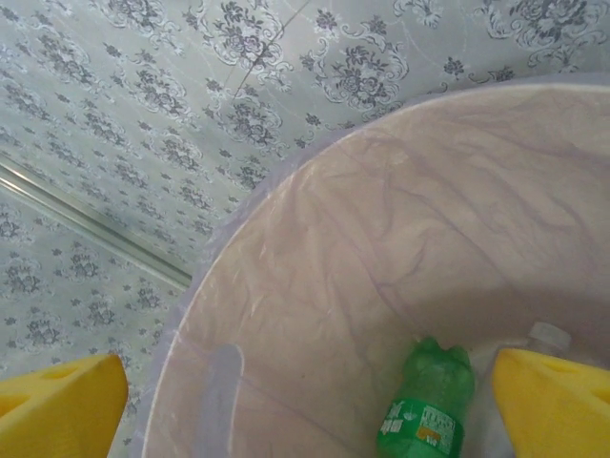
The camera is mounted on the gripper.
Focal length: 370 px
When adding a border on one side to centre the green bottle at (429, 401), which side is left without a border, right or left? Left.
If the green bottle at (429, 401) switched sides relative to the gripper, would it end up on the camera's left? Yes.
